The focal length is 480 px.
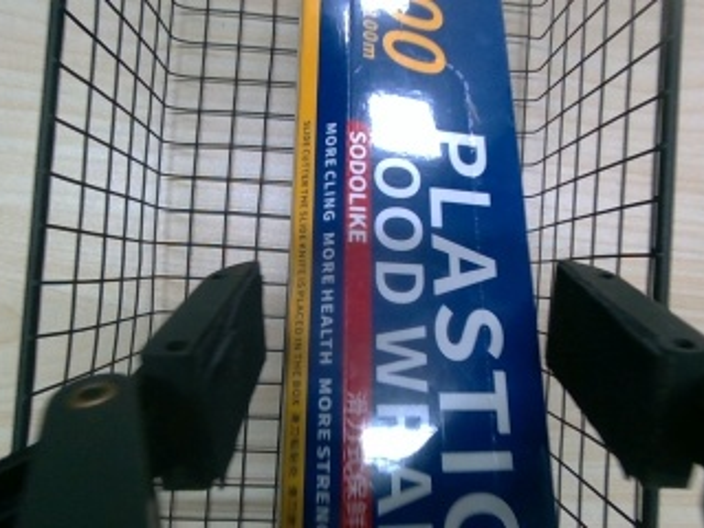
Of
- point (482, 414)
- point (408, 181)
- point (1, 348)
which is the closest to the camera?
point (482, 414)

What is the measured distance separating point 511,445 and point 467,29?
91mm

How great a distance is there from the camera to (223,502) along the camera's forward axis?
184 mm

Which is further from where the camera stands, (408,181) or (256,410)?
(256,410)

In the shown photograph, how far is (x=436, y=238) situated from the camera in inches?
3.73

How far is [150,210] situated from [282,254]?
52mm

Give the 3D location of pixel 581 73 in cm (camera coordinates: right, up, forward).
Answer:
(9.1, 7.5, 18.6)

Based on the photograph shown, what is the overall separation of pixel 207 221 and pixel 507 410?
0.138m

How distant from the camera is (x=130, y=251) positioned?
0.181 meters

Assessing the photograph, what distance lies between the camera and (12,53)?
7.12 inches

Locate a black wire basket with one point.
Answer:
[115,199]

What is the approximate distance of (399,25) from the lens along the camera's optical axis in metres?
0.107

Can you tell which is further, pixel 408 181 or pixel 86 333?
pixel 86 333

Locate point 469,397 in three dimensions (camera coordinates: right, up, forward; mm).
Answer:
(19, -21, 76)

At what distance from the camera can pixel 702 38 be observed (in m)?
0.197

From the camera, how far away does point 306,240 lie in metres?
0.082

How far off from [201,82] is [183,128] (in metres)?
0.019

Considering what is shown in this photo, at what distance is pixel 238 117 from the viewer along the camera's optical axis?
0.184 metres
